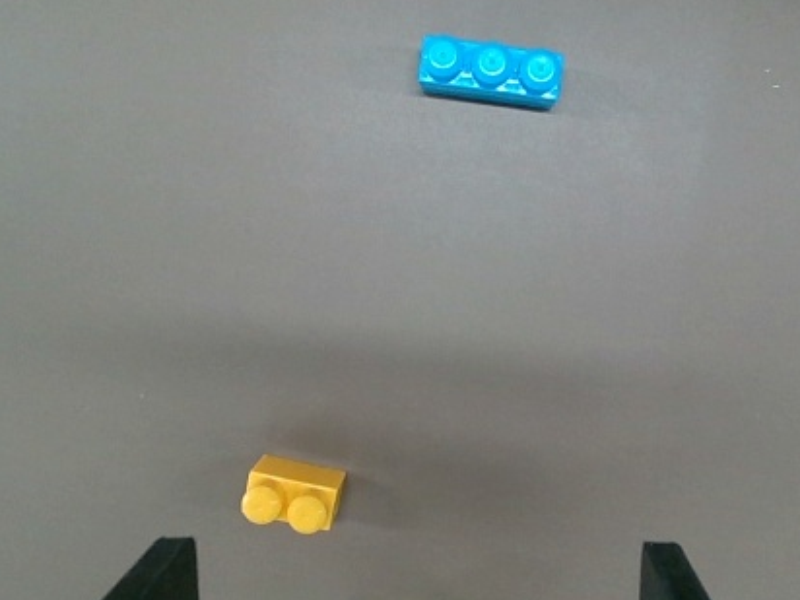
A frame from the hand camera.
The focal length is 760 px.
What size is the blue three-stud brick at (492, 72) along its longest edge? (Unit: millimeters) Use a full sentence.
The longest measurement of the blue three-stud brick at (492, 72) is around 93 millimeters.
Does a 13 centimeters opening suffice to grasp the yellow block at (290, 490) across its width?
Yes.
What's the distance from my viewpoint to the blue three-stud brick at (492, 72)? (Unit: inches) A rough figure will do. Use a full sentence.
The camera is separated from the blue three-stud brick at (492, 72) by 19 inches.
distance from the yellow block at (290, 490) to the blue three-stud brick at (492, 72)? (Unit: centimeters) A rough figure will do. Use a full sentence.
The blue three-stud brick at (492, 72) lies at a distance from the yellow block at (290, 490) of about 31 centimeters.
